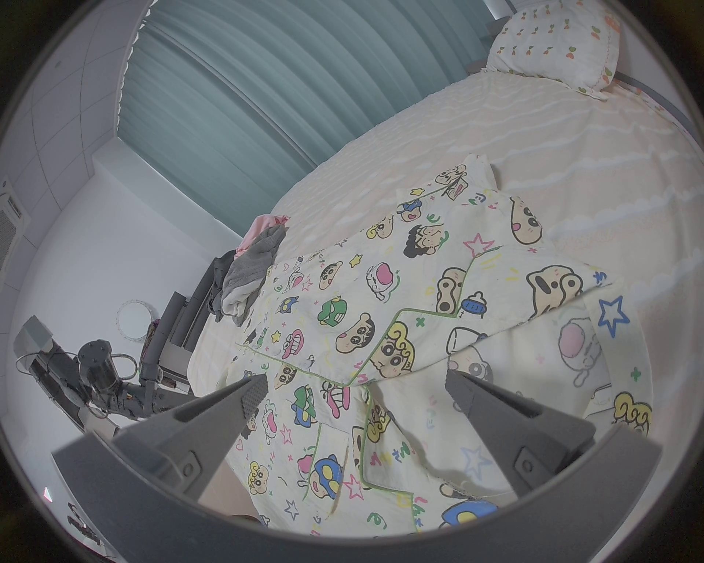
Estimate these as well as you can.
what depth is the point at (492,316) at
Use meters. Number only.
0.114
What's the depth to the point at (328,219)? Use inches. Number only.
17.5
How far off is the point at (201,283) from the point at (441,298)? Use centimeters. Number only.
269.8
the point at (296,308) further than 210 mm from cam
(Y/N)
Y
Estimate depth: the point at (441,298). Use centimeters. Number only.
14.8
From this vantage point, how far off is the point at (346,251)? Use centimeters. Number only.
30.4
